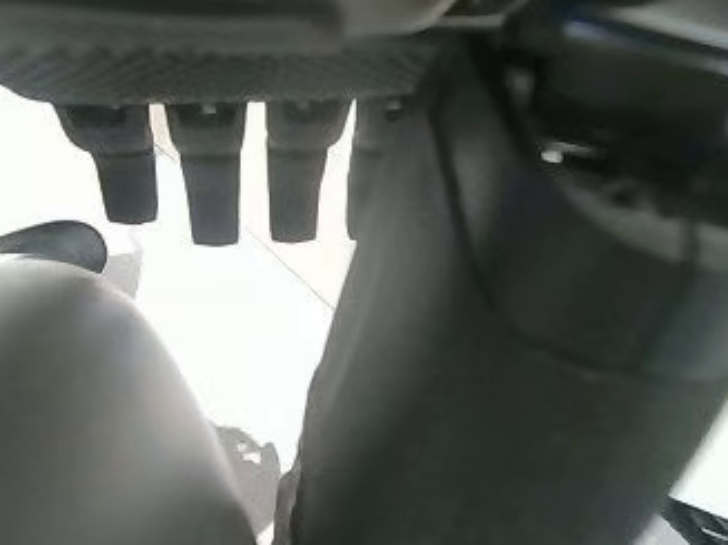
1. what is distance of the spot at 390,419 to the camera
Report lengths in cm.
About 6.8 centimeters
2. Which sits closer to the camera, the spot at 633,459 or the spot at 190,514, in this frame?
The spot at 633,459
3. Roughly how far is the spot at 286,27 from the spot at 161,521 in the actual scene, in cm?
About 6.4 centimeters
